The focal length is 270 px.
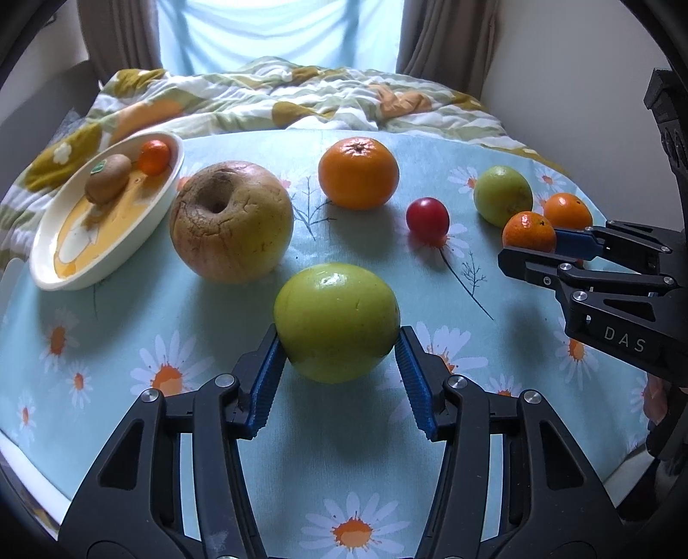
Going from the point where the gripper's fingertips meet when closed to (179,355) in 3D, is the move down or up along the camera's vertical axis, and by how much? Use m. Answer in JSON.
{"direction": "down", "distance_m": 0.019}

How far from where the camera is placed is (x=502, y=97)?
844 millimetres

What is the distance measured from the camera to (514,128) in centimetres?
82.4

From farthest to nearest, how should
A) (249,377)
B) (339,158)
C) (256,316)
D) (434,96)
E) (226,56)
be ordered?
(226,56), (434,96), (339,158), (256,316), (249,377)

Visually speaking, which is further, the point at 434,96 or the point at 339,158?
the point at 434,96

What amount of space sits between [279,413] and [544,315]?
0.192m

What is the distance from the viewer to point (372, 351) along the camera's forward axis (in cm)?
9.5

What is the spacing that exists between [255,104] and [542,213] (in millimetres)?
701

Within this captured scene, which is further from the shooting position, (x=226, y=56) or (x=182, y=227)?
(x=226, y=56)

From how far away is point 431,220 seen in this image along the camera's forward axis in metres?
0.169

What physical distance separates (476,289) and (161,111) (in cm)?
90.4

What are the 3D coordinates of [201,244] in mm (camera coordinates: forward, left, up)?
(113, 66, 9)

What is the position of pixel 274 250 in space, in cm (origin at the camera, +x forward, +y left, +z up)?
(13.1, 3.4, 0.6)

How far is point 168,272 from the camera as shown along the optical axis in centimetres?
15.7

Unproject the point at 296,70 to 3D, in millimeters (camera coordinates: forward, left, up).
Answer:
(836, 183, 760)

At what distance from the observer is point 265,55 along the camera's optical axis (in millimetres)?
1025

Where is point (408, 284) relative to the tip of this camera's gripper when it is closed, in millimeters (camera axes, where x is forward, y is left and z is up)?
(34, -42, 21)

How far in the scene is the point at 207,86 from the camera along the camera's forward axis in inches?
25.04

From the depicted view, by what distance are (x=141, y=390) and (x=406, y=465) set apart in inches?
6.08

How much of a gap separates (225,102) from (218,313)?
79.2 cm

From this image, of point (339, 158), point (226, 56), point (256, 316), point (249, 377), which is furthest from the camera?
point (226, 56)

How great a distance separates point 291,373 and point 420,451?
0.081 metres

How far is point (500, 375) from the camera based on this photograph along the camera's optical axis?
0.131m

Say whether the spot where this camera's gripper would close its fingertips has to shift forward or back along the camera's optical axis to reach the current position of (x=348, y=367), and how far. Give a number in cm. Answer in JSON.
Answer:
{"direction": "back", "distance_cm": 3.6}

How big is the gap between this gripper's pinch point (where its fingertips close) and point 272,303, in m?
0.047

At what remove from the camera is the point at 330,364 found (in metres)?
0.093

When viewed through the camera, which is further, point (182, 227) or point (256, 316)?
point (256, 316)
